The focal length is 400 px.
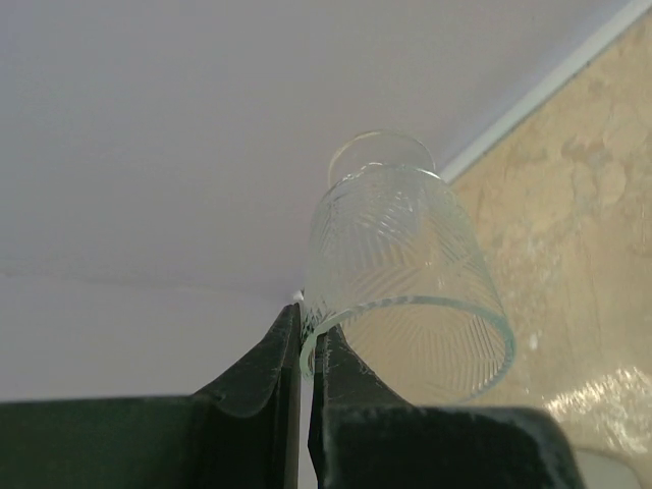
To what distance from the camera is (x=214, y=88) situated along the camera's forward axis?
326mm

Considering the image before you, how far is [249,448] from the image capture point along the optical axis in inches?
1.91

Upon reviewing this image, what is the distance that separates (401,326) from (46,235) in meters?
0.394

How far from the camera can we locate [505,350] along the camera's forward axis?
0.123 meters

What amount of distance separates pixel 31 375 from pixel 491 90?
21.92 inches

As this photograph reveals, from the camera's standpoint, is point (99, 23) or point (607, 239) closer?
point (99, 23)

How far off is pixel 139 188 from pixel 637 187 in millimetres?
471

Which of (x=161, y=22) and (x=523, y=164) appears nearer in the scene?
(x=161, y=22)

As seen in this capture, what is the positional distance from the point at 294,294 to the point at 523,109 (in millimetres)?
440

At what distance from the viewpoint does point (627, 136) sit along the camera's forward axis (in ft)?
1.236

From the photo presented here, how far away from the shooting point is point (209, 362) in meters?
0.509

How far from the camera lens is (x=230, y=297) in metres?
0.600

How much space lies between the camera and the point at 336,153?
17.31 inches

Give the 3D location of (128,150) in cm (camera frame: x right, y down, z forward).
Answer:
(-17.8, -8.5, 34.4)

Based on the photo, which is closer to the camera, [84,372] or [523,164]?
[84,372]

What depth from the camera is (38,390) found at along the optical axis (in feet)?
1.214

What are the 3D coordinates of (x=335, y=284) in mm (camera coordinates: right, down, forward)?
(1, 11, 117)
